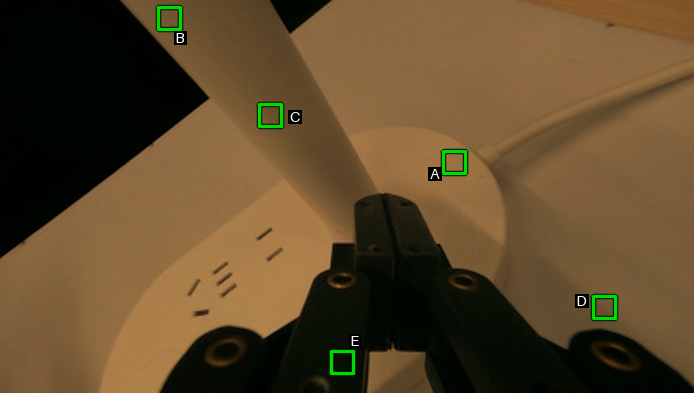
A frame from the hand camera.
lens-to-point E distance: 0.050 metres
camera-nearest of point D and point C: point C
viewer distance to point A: 0.138 metres
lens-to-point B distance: 0.061 metres
